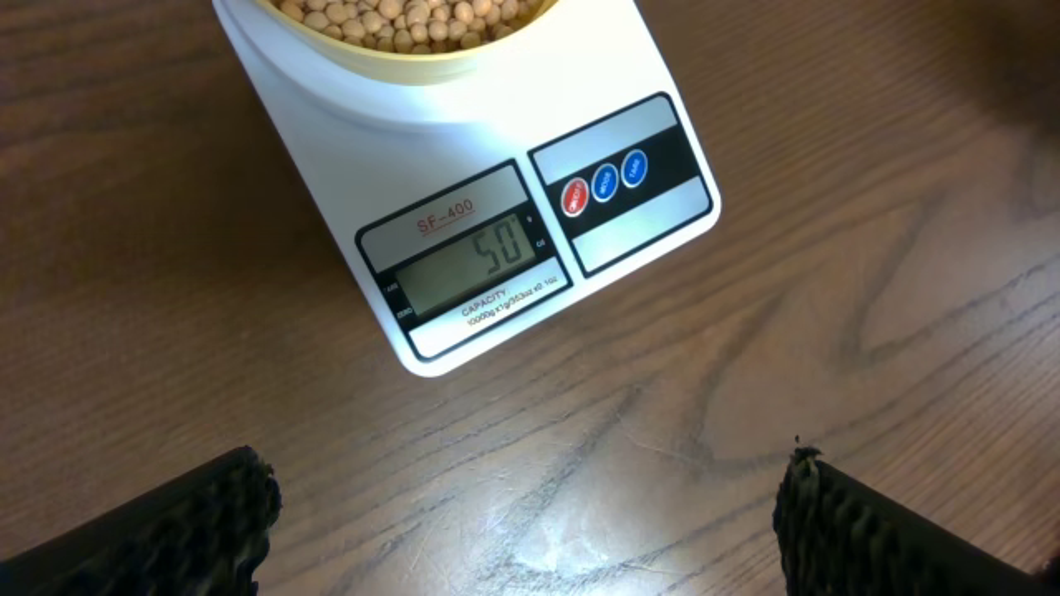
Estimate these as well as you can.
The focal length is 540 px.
- length (the display): 51 mm
- depth to the scale: 207 mm
- depth at the display: 204 mm
- the display width estimate: 20 mm
